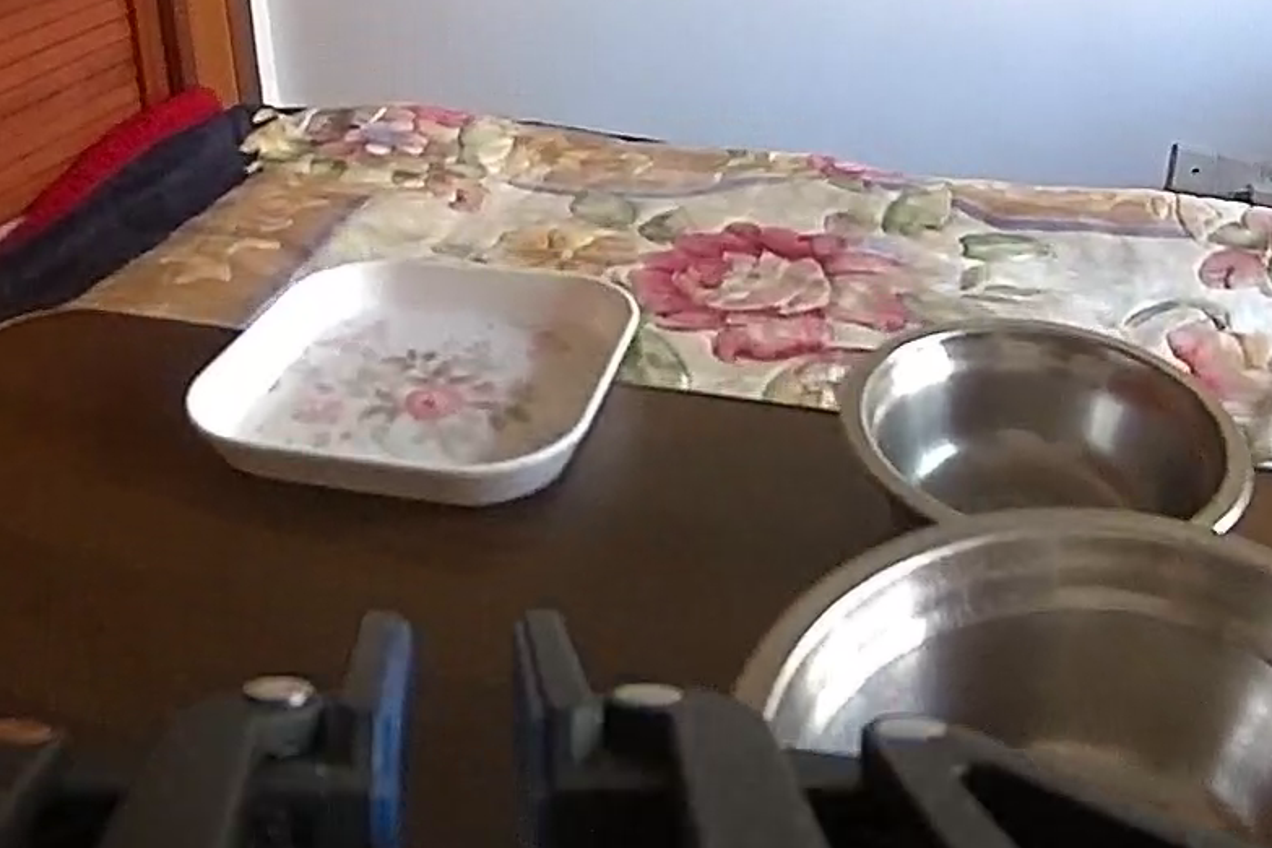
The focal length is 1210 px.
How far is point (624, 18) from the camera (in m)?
2.070
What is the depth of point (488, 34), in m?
2.190
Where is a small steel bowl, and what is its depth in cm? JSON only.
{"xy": [1012, 411], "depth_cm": 37.1}
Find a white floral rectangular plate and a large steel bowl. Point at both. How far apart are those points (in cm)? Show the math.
White floral rectangular plate: at (444, 382), depth ≈ 45.5 cm
Large steel bowl: at (1185, 668), depth ≈ 24.8 cm
Offset in the image plane ≈ 19.4 cm
Depth offset = 45.5 - 24.8 = 20.7 cm
Straight-line distance = √(offset in the image plane² + depth offset²) = √(19.4² + 20.7²) = 28.4 cm
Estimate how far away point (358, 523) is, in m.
0.391
